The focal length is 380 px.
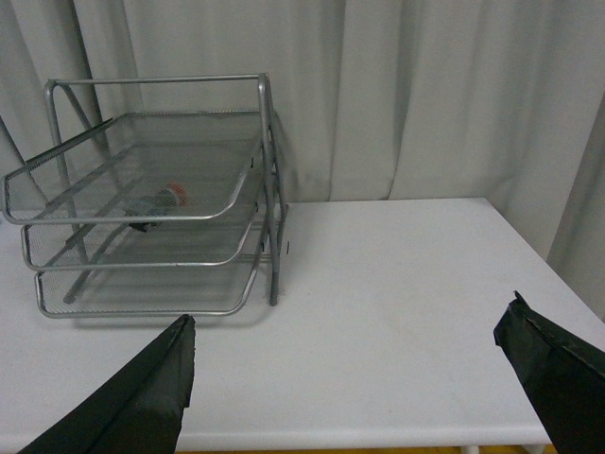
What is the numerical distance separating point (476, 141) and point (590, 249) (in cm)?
25.9

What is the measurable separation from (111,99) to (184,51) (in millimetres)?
148

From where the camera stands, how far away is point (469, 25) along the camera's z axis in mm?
551

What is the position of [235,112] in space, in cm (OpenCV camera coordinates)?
(-11.1, -19.9, 62.4)

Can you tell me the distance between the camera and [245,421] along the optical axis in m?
0.35

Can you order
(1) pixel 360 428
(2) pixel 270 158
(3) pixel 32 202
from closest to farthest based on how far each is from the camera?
1. (1) pixel 360 428
2. (3) pixel 32 202
3. (2) pixel 270 158

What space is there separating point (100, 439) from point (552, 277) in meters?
0.60

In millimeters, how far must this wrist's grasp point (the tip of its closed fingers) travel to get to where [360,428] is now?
290

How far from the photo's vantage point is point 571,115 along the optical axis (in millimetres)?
574

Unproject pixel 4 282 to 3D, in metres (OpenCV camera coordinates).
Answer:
(-0.425, 0.072, 0.530)

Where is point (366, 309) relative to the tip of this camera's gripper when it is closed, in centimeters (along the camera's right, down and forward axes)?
(7.2, 7.6, 37.4)

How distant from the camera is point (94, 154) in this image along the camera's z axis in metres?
0.56

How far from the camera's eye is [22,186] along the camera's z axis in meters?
0.41

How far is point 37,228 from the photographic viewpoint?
0.42 metres

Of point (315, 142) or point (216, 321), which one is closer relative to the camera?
point (216, 321)

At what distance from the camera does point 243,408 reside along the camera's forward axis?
0.36 metres

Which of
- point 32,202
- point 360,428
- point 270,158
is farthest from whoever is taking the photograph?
point 270,158

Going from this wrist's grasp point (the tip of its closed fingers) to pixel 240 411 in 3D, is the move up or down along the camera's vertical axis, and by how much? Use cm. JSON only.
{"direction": "down", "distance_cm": 15.0}

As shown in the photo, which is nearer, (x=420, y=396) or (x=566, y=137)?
(x=420, y=396)

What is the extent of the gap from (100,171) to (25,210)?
14.1 cm

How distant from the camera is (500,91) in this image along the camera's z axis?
1.957 ft

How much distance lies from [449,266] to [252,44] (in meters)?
0.45

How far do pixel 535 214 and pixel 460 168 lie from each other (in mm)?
149

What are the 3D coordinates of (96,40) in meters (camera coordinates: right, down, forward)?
(-0.310, -0.288, 0.561)

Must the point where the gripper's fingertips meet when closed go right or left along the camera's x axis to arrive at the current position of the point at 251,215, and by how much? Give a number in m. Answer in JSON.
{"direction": "left", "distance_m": 0.068}

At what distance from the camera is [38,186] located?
17.09 inches

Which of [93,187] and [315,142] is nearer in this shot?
[93,187]
